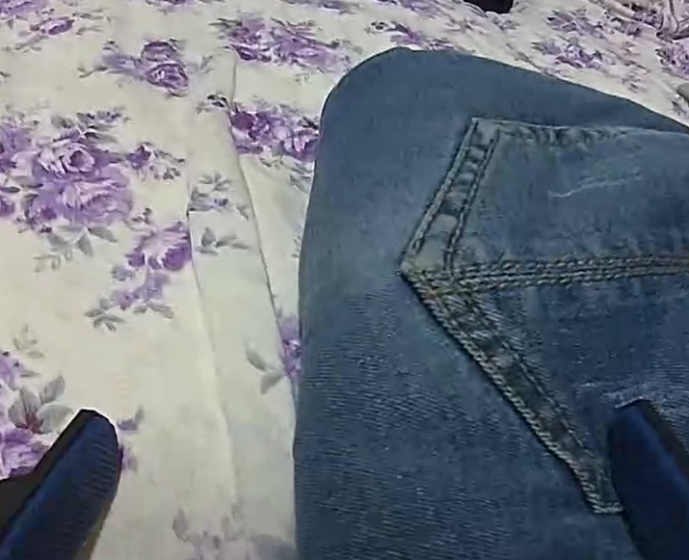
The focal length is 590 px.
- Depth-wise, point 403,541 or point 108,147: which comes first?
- point 403,541
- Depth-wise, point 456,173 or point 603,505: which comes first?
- point 603,505
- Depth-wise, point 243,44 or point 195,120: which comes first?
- point 195,120
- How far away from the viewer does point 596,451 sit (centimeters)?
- 10.0 centimetres
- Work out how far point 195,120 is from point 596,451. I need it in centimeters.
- 17.9 centimetres
